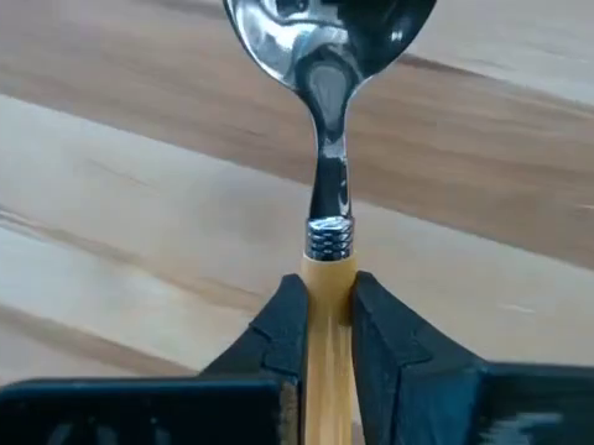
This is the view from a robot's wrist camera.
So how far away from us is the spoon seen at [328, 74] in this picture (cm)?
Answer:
8.6 centimeters
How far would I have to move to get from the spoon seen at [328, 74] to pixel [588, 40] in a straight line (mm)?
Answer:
74 millimeters
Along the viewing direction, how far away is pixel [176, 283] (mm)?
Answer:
152 millimeters
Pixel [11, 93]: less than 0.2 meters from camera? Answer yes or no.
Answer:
yes
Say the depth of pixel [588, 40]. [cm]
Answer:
10.7 centimeters
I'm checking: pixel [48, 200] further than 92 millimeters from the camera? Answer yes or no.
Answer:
yes
